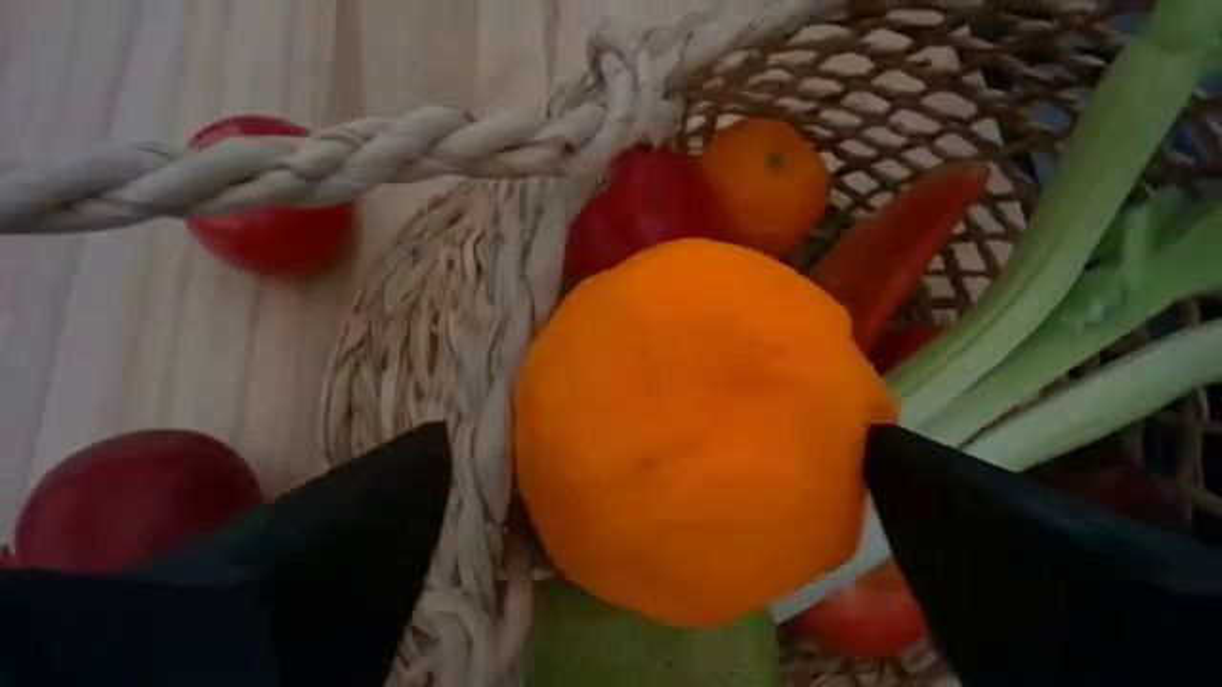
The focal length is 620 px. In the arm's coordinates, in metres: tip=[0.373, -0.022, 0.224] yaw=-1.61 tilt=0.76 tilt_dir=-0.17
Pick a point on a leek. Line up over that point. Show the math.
Leek: at (1064, 283)
Where the gripper would land: (584, 559)
Gap right in the picture ~ 0.131 m
Gap up in the picture ~ 0.064 m
Picture right, in the arm's axes = (cos(yaw), sin(yaw)) = (cos(-1.61), sin(-1.61)) = (-0.039, -0.999)
Picture up, in the arm's axes = (-sin(yaw), cos(yaw)) = (0.999, -0.039)
Move = gap right * picture right + gap up * picture up = 0.131 * (-0.039, -0.999) + 0.064 * (0.999, -0.039) = (0.059, -0.133) m
Goal = tip + move = (0.373, -0.022) + (0.059, -0.133) = (0.432, -0.155) m
Length of the move = sqrt(0.059**2 + (-0.133)**2) = 0.145 m
Lined up before moving (within 0.02 m)? 0.145 >= 0.02, so no
